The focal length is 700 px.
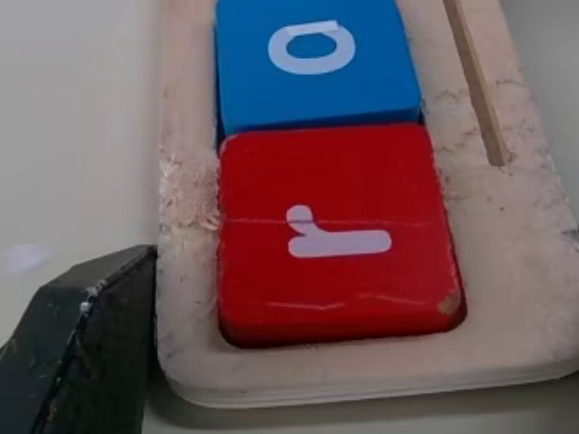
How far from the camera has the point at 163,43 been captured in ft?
0.410

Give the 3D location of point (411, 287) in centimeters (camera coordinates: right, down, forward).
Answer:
(1.6, 0.9, 9.0)

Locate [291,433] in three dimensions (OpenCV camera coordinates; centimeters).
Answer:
(0.0, 2.9, 9.2)

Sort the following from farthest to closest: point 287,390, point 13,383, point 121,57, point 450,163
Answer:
point 121,57 > point 450,163 > point 287,390 > point 13,383

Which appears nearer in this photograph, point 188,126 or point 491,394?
point 491,394

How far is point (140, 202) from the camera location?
11.4cm

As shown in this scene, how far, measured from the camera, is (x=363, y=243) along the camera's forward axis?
95mm

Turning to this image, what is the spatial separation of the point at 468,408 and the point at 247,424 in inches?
1.15

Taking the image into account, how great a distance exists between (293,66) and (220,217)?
0.031 metres

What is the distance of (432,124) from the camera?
0.374ft

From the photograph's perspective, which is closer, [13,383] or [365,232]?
[13,383]

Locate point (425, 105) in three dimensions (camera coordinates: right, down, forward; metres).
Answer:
(0.021, -0.018, 0.110)

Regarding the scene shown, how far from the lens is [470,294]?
0.315 ft

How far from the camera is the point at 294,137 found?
10.5 centimetres

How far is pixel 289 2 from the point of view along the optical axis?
4.85 inches

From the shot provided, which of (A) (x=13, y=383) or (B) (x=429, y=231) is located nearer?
(A) (x=13, y=383)

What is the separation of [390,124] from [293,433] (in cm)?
4.7

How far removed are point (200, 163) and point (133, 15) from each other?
0.168 feet

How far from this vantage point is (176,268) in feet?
0.326

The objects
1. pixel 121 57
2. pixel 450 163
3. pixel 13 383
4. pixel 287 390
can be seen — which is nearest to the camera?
pixel 13 383

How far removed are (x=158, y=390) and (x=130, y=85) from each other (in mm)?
60

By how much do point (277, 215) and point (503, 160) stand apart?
3.8cm

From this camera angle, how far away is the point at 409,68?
11.2 centimetres
